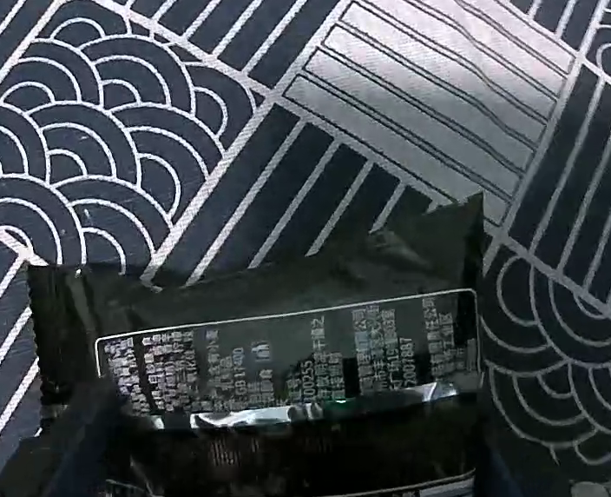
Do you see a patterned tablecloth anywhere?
yes

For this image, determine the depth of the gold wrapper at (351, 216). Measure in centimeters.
I can't find the gold wrapper in this picture.

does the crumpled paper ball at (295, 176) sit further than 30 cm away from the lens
I'd need a view that shows the crumpled paper ball, and this one doesn't.

